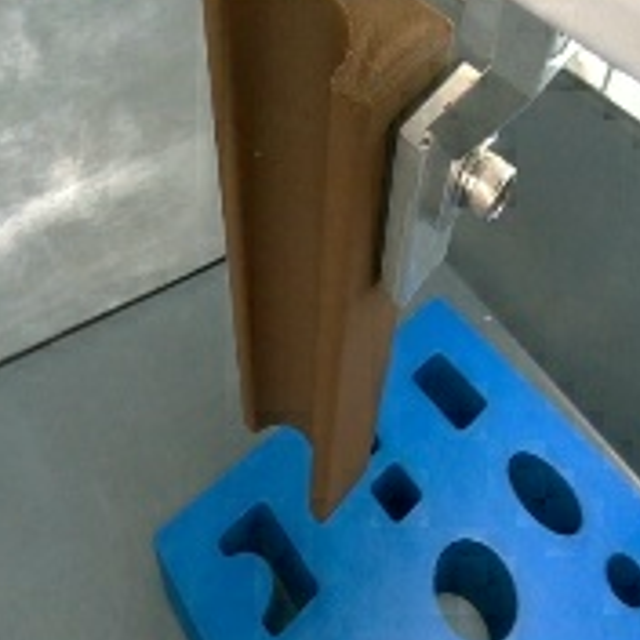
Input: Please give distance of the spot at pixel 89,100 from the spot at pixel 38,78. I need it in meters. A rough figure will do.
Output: Approximately 0.04 m
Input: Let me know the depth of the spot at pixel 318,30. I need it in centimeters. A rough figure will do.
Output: Approximately 12 cm
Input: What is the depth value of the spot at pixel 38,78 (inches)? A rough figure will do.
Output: Approximately 17 in
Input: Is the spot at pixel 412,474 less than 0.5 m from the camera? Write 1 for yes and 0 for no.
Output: 1
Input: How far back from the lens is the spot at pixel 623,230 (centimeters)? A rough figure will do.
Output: Approximately 38 cm
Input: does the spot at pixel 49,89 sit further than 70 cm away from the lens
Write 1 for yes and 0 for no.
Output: 0
